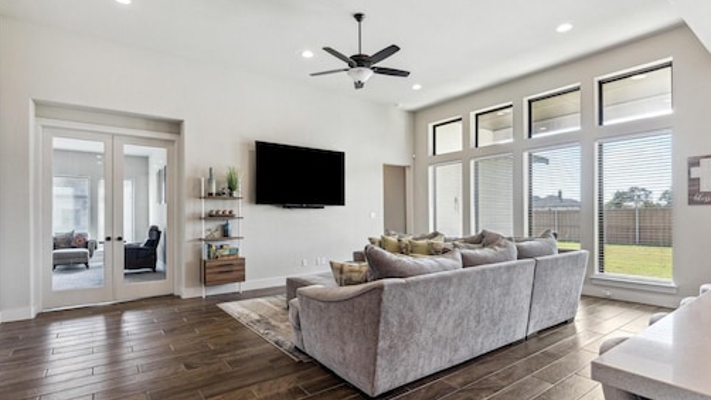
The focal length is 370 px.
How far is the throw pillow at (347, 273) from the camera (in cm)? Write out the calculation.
Edges: (331, 273), (369, 273)
Physical size ~ 26.6 cm
Size in pixels = 369 - 331 = 38 px
Depth = focal length * physical size / size in pixels = 370 * 26.6 / 38 = 259.0 cm
